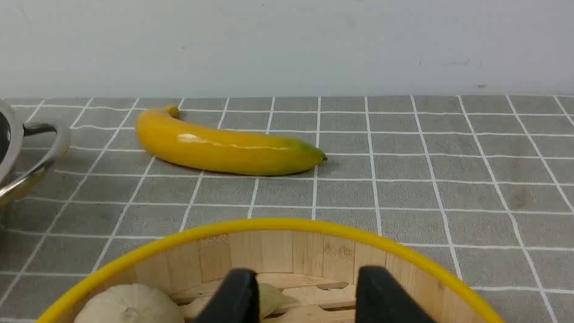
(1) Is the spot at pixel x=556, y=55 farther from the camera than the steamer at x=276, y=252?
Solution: Yes.
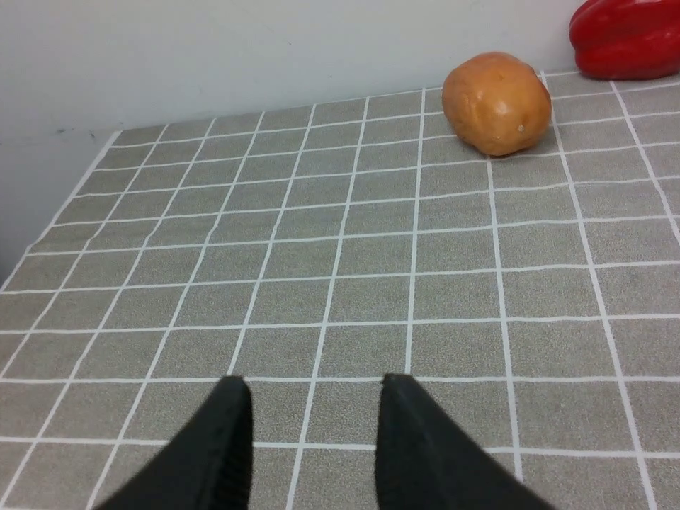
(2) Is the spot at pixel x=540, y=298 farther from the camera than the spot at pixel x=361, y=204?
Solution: No.
